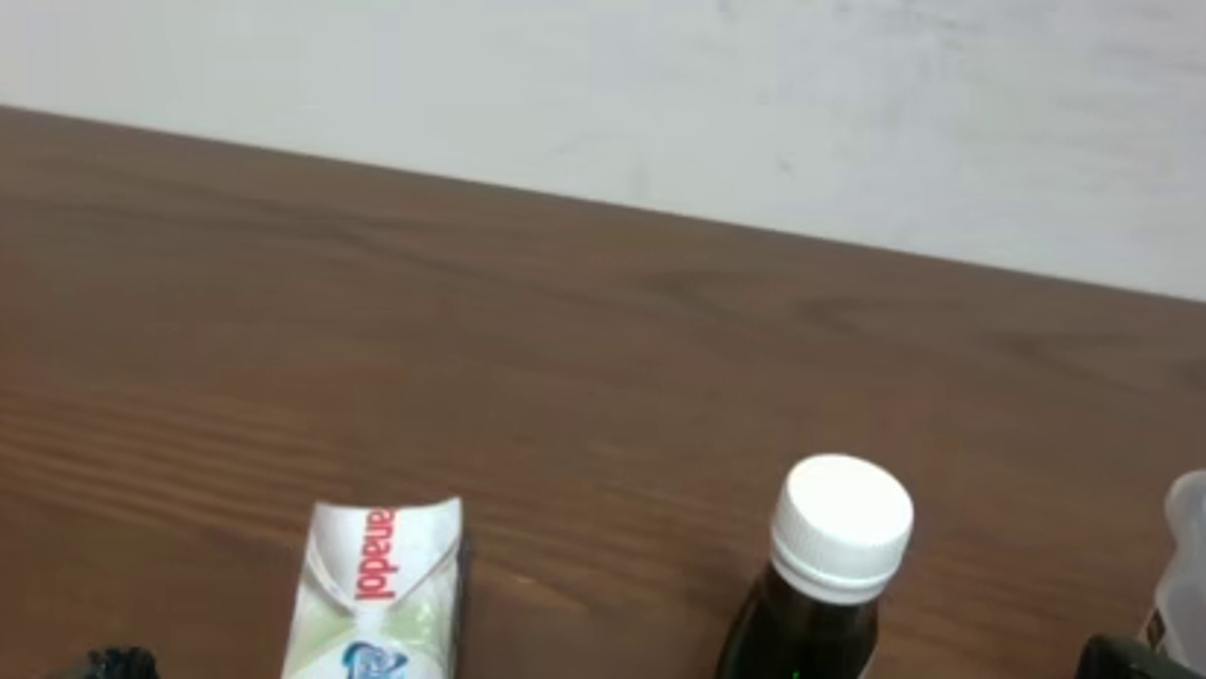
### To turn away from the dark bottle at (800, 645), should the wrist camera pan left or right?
left

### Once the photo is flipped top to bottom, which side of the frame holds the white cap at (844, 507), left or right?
right

